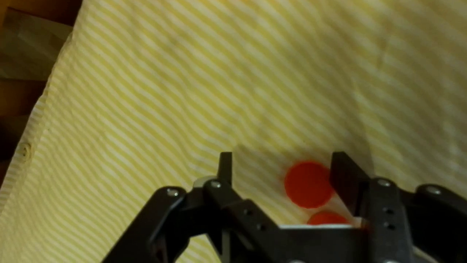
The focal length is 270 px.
- Across, is the orange circle near (x=307, y=185) bigger than 6.3 cm? Return JSON.
- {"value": false}
